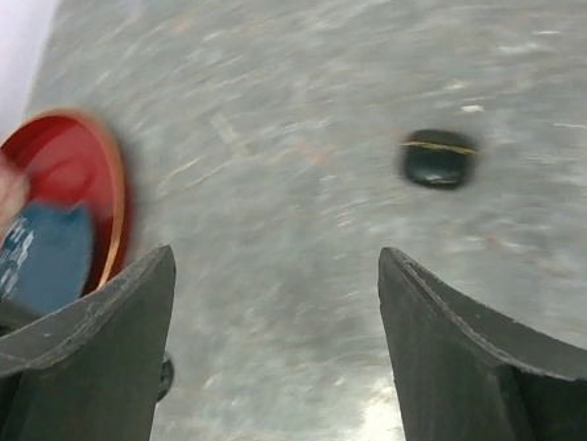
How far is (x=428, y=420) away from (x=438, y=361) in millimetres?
16

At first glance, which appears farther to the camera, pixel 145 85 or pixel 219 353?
pixel 145 85

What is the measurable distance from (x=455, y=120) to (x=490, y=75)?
4.3cm

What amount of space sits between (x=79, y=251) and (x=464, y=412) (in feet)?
1.777

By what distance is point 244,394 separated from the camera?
0.449m

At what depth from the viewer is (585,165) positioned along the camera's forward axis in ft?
1.154

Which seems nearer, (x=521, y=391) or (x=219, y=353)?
(x=521, y=391)

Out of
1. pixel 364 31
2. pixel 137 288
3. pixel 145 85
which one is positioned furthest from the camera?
pixel 145 85

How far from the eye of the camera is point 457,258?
383 millimetres

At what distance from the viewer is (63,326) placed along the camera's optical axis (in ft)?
0.295

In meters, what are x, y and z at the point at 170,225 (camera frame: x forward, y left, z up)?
(0.527, 0.126, -0.004)

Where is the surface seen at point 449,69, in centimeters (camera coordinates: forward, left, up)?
(41.1, -12.5, 12.2)

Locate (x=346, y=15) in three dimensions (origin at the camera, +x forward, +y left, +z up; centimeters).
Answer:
(46.9, -4.9, 19.1)

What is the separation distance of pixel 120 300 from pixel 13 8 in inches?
31.87

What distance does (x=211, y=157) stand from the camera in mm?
517

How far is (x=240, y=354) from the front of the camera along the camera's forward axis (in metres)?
0.459

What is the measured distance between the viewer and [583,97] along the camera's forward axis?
359mm

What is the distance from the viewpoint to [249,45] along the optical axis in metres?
0.520

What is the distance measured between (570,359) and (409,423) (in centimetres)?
5.4

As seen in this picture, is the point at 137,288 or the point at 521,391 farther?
the point at 137,288

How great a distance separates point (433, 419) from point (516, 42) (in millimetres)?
366

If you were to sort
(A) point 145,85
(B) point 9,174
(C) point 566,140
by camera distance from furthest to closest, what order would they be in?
(B) point 9,174 > (A) point 145,85 > (C) point 566,140

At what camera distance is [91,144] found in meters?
0.608
